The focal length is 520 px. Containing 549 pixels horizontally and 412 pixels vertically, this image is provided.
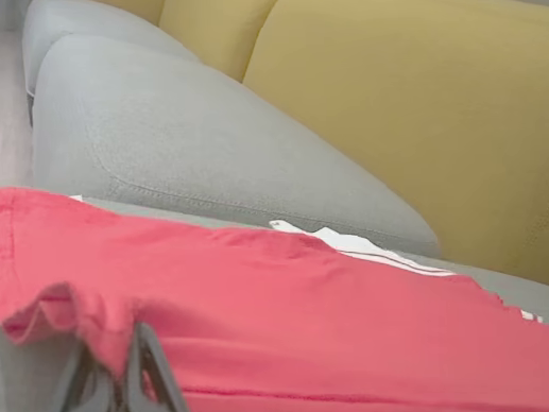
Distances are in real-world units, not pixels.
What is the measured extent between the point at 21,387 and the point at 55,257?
104 mm

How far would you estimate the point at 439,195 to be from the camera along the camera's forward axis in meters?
0.964

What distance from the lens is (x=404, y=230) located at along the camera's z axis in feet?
2.702

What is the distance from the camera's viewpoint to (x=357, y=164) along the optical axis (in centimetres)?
106.6

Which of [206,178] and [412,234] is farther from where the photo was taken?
[412,234]

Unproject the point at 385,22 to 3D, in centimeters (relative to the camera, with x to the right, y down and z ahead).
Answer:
(20.7, -35.8, 121.4)

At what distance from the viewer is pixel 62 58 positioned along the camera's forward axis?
124.2 centimetres

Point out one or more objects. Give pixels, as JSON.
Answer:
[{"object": "garment", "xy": [338, 349]}]

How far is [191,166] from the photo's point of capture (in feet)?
2.259

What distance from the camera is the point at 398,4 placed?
1.223m

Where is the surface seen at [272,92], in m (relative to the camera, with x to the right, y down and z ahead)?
(-0.015, -0.307, 1.563)

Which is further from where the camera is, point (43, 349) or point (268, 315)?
point (268, 315)

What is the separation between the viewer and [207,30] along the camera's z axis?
2.062 meters

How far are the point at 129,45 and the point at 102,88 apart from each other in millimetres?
558

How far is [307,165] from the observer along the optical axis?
84.7 centimetres

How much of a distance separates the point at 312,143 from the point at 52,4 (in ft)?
5.354

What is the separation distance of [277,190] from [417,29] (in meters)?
0.553

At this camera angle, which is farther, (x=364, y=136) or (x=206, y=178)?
(x=364, y=136)
